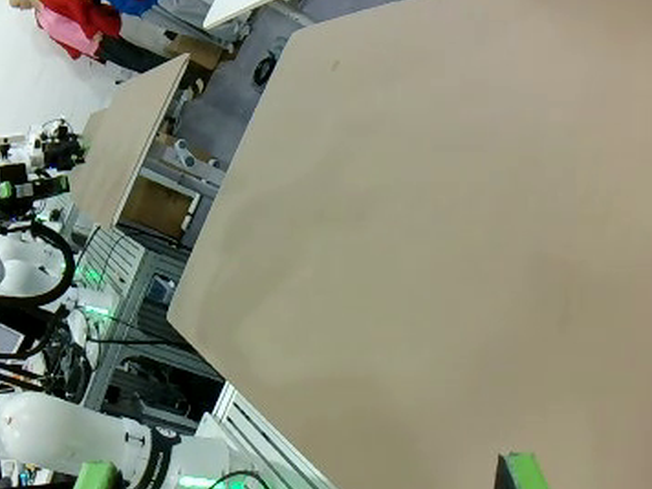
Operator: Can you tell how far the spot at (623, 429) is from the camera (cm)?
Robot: 41.2 cm
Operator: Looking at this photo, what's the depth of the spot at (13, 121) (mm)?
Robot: 4737 mm
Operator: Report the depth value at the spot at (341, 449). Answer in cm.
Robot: 64.6 cm
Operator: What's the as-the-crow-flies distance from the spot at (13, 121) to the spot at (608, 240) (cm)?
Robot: 509.0 cm
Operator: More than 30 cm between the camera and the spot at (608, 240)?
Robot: yes
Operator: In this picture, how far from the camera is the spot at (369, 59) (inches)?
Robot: 36.6 in
